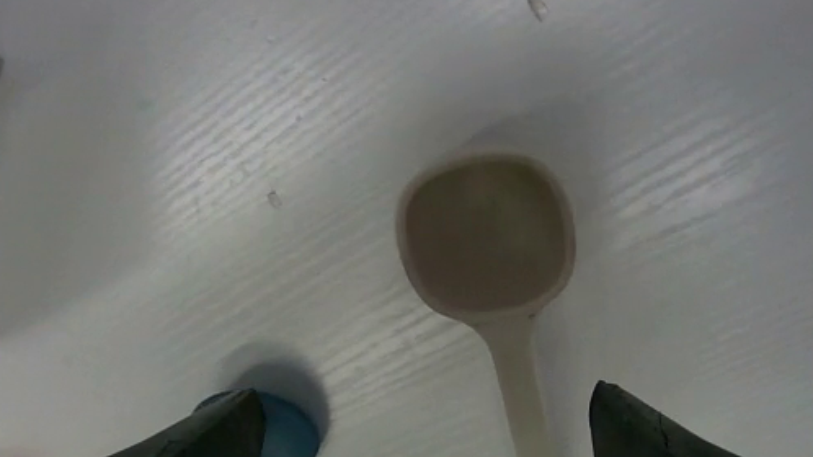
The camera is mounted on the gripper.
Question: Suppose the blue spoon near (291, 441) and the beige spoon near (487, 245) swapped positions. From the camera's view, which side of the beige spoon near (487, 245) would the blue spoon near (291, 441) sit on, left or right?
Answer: right

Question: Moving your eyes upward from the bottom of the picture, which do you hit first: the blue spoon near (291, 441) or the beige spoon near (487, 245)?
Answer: the blue spoon

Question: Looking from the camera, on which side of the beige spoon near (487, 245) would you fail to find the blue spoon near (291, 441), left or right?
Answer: right

